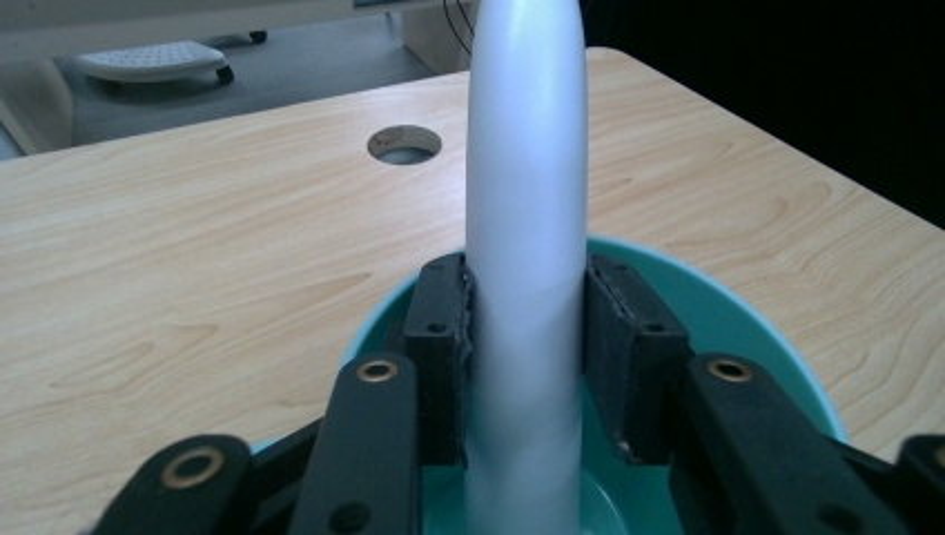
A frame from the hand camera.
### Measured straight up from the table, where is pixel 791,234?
0.000 m

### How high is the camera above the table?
0.176 m

